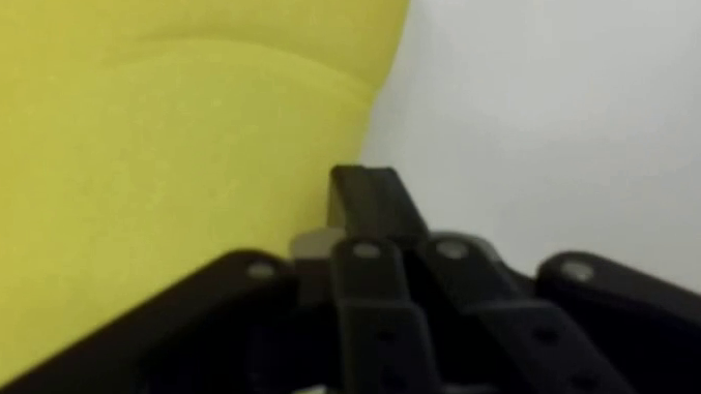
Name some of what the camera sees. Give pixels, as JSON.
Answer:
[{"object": "yellow sponge", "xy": [125, 63]}]

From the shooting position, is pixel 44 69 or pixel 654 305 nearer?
pixel 654 305

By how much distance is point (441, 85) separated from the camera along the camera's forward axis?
265 millimetres

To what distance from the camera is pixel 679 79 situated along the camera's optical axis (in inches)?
11.57

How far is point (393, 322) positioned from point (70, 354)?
43 mm

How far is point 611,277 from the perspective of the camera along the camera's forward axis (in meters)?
0.13

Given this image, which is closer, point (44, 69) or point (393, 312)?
point (393, 312)

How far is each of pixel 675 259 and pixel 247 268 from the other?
0.22m

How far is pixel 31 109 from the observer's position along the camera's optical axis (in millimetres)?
169

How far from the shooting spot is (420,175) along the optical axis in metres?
0.26

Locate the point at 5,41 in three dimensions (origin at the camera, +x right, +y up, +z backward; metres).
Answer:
(-0.081, 0.037, -0.168)

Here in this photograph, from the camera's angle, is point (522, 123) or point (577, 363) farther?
point (522, 123)

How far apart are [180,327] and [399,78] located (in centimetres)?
17.1

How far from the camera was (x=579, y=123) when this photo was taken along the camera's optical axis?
28.1cm

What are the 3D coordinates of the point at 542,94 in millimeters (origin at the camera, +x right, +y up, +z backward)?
(66, 36, -277)

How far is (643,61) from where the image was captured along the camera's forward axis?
0.29 metres

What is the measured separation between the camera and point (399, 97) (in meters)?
0.26
